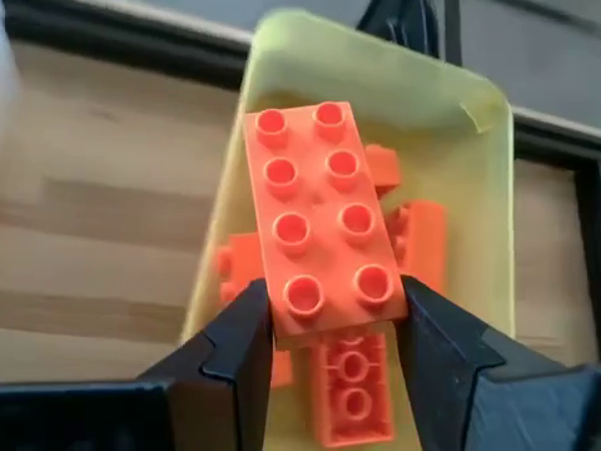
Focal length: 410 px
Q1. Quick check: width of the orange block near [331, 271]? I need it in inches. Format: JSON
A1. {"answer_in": 1.2}

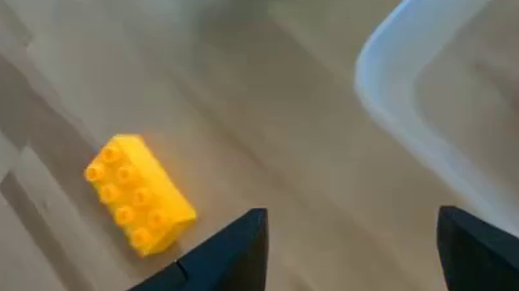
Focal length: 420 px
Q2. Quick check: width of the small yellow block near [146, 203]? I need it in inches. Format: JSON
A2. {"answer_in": 1.4}

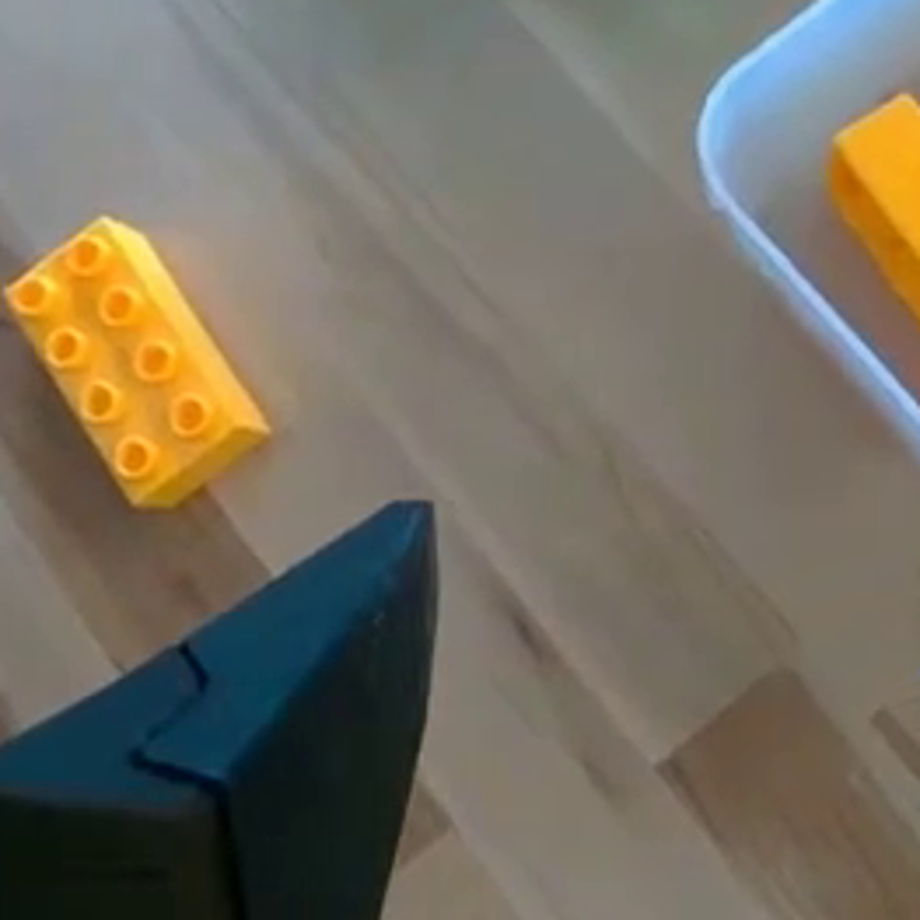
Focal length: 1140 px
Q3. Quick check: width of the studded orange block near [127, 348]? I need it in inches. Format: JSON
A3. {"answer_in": 1.3}

